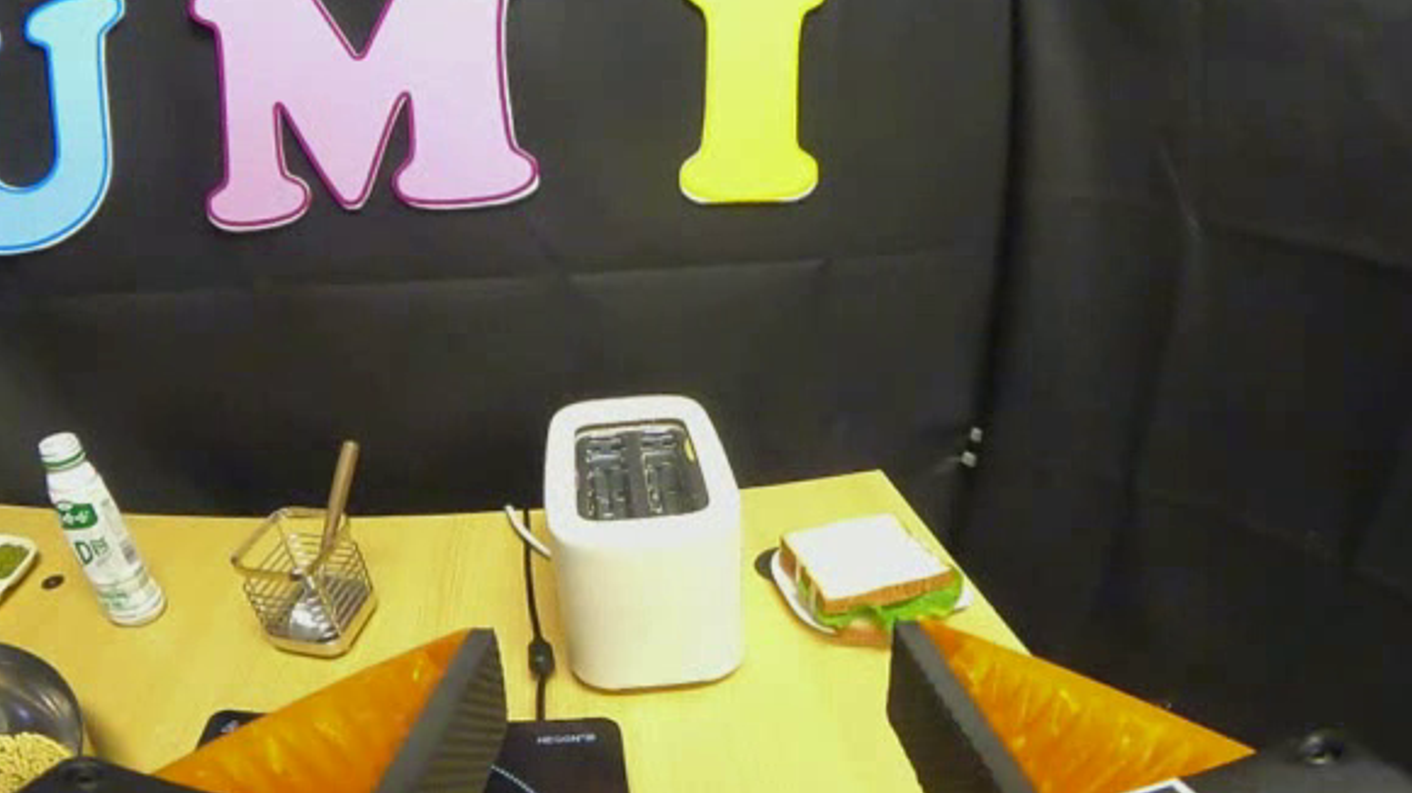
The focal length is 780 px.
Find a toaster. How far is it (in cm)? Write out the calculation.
Position in the image: (643, 538)
Opposite edges: (546, 548), (740, 536)
Size in pixels = √((740 − 546)² + (548 − 536)²) = 194 px
True size ≈ 12.2 cm
Distance from the camera = focal length × true size / size in pixels = 780 × 12.2 / 194 = 49.1 cm
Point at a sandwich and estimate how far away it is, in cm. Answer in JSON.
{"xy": [860, 563], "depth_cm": 56.5}
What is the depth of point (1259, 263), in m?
0.68
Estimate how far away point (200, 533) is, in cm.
70.1
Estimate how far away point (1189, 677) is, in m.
0.74
